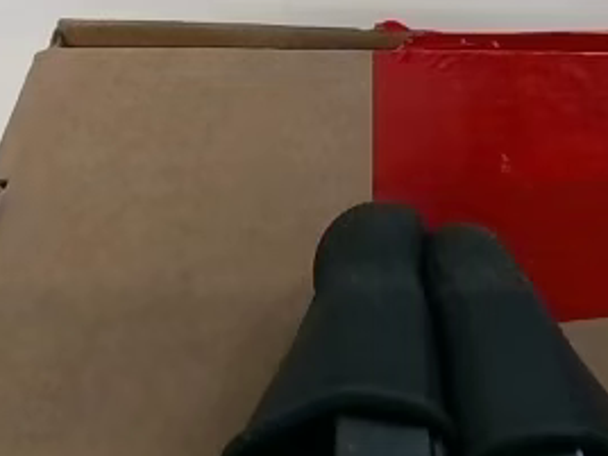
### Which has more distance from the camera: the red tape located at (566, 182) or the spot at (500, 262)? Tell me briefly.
The red tape located at (566, 182) is the more distant one.

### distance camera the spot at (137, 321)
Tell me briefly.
Estimated at 4.4 inches.

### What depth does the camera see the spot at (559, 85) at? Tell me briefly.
Approximately 5.3 inches.

